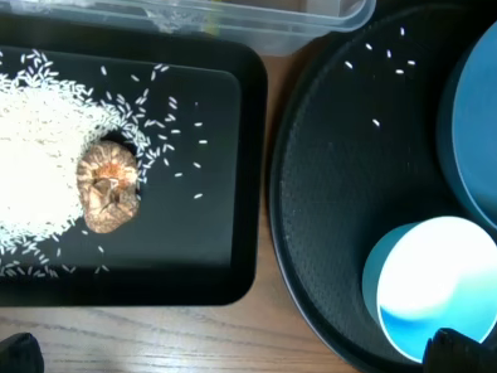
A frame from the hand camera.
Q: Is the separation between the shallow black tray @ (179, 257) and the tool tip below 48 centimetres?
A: Yes.
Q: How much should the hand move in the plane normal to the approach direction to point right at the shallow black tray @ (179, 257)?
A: 4.3 centimetres to the left, 10.6 centimetres down.
